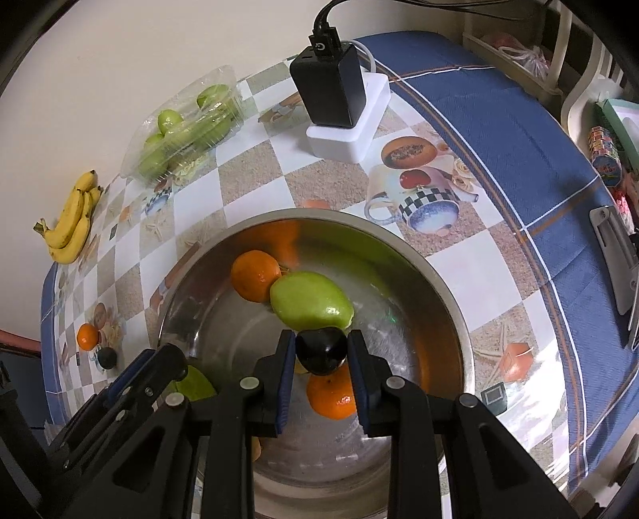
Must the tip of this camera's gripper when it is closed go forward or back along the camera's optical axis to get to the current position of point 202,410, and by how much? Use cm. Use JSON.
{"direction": "back", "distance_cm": 6.4}

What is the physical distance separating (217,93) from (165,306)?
28.7 centimetres

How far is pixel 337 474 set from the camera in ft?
0.456

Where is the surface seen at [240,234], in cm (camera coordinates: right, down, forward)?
(-5.7, -2.9, 17.1)

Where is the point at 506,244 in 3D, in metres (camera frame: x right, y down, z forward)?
(0.145, -0.023, 0.147)

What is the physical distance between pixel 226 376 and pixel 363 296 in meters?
0.127

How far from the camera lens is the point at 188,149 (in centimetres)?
24.0

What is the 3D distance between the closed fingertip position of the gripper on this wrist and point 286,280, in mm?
45

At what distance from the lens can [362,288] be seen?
0.549ft

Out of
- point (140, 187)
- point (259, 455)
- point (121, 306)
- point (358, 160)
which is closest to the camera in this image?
point (259, 455)

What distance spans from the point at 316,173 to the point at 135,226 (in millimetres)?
254

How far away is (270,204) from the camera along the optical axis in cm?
20.9

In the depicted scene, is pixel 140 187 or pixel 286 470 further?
pixel 140 187

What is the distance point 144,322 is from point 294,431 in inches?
7.72

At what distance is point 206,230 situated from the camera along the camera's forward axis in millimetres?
221

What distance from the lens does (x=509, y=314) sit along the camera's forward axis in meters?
0.135

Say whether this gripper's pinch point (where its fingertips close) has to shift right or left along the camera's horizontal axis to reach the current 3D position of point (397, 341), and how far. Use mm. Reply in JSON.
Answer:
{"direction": "right", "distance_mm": 52}

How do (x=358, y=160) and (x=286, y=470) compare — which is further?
(x=358, y=160)

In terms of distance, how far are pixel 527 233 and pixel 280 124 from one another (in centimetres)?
26.8

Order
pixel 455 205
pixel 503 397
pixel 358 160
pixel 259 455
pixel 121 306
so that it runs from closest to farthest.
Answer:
pixel 503 397 < pixel 259 455 < pixel 455 205 < pixel 358 160 < pixel 121 306

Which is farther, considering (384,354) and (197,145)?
(197,145)

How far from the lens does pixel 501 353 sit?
0.131 m

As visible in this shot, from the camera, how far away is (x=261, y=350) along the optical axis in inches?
6.99

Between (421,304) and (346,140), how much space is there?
136mm

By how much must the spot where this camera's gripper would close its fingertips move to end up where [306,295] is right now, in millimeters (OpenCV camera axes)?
(-8, -24, 14)

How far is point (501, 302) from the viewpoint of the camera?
139 mm

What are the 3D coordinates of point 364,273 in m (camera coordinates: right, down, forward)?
(0.031, -0.001, 0.165)
